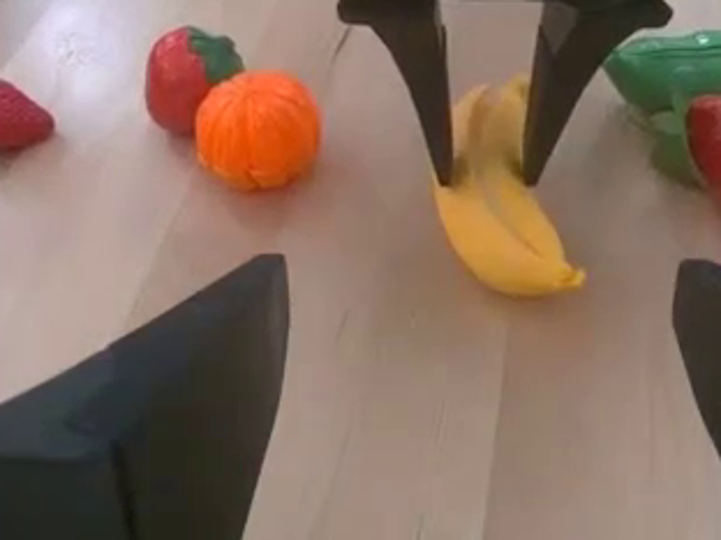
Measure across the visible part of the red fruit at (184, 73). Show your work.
True span ≈ 4.6 cm
Edges: (151, 115), (215, 36)
Span in the image = √((215 − 151)² + (115 − 36)²) = 102 px
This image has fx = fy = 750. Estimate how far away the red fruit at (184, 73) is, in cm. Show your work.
Depth = focal length × true span / span in the image = 750 × 4.6 / 102 = 33.8 cm
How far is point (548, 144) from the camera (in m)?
0.264
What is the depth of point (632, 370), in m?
0.247
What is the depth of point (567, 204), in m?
0.296
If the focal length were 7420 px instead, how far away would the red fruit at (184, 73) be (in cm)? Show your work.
Depth = focal length × true span / span in the image = 7420 × 4.6 / 102 = 334.6 cm
